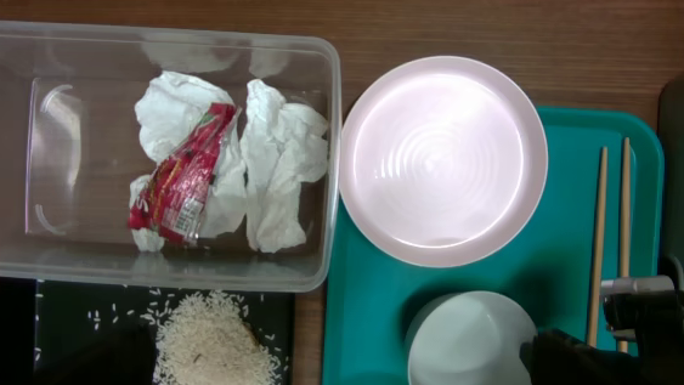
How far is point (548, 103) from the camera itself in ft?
1.25

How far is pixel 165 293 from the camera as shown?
14.96 inches

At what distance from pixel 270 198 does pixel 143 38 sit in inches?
6.33

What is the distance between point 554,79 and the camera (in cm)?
38.1

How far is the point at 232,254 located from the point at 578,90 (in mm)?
369

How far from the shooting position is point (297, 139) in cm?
36.1

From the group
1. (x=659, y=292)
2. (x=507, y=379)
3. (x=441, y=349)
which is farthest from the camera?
(x=441, y=349)

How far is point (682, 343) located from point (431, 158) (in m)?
0.22

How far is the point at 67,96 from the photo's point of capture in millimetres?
389

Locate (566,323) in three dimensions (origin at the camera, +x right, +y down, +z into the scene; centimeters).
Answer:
(21.7, 12.7, 37.3)

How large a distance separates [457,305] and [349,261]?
0.361 feet

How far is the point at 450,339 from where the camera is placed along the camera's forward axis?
1.217ft

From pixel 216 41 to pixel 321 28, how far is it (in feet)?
0.42

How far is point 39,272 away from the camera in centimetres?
28.8

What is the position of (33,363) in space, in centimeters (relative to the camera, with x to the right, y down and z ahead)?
(-30.4, 16.9, 38.3)

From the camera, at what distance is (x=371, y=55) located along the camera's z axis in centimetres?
38.6

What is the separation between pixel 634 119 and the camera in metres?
0.36

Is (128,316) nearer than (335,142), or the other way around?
(335,142)

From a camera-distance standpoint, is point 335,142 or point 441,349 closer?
point 335,142

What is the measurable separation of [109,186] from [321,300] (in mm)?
235

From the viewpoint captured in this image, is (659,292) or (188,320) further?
(188,320)

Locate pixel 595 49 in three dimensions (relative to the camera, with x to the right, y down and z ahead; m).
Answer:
(0.246, -0.139, 0.381)

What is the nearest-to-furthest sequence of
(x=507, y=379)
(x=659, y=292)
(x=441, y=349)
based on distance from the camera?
(x=659, y=292) < (x=507, y=379) < (x=441, y=349)
